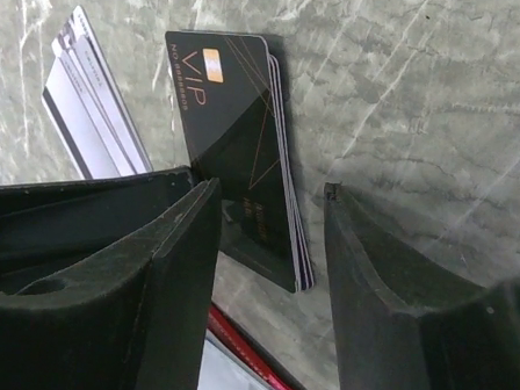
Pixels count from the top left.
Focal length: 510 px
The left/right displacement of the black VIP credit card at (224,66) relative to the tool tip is 16 mm to the left.
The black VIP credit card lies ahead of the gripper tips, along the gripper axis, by 39 mm.
